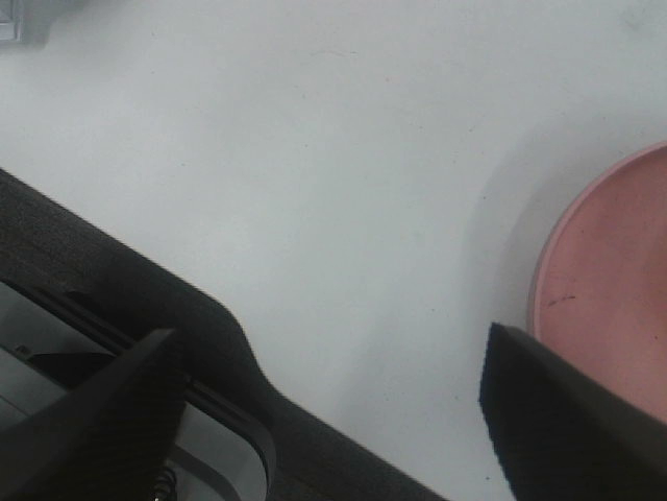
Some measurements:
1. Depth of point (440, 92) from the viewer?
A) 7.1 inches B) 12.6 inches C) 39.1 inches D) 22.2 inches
B)
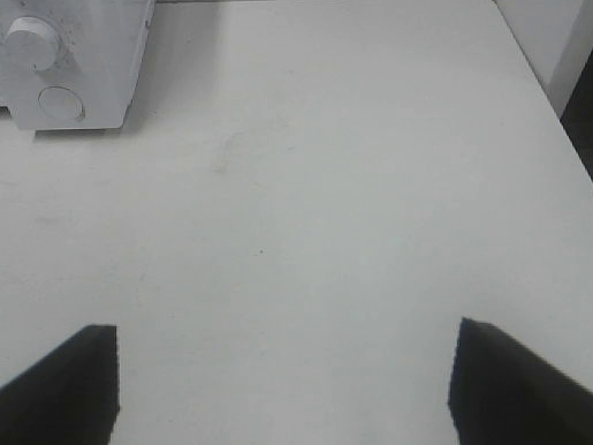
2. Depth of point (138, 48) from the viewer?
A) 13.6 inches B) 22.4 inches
B)
